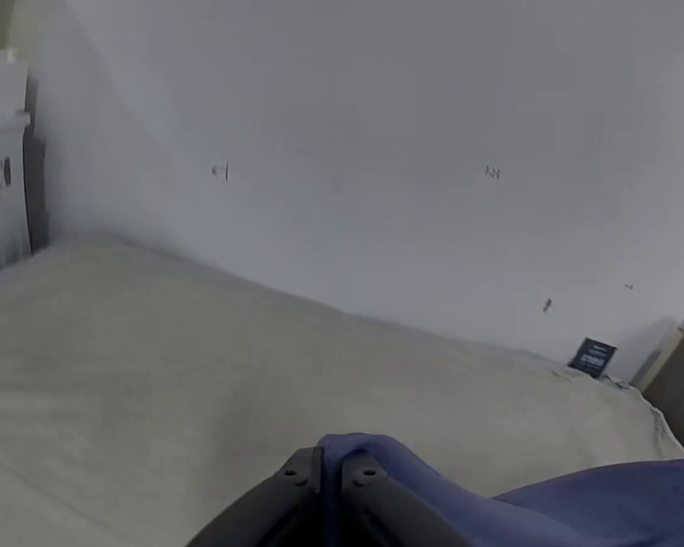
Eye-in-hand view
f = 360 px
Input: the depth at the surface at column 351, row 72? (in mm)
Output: Roughly 733 mm.
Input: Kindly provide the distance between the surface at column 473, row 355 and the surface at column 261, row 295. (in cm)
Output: Roughly 59.0 cm.
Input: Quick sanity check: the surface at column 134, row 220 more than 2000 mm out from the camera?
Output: No.
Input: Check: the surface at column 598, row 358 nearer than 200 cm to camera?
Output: Yes.
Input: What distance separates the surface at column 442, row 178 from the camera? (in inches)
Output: Roughly 32.6 in.
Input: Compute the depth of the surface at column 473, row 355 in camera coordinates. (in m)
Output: Roughly 0.923 m.
